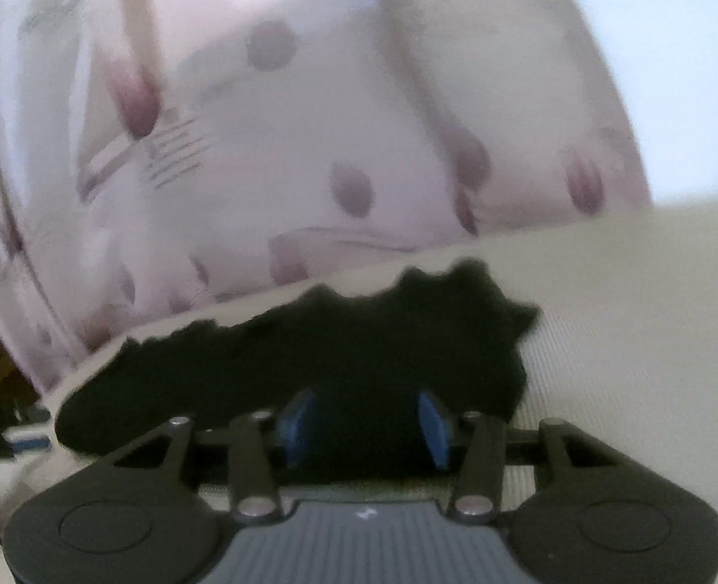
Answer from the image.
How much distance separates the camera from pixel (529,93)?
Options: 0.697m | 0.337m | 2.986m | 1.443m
0.337m
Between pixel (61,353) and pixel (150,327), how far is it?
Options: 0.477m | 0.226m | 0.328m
0.477m
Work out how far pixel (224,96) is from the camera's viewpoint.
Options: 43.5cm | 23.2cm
43.5cm
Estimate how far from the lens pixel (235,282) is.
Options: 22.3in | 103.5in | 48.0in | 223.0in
22.3in
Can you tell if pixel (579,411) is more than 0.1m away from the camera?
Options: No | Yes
Yes
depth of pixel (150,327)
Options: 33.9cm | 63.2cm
63.2cm
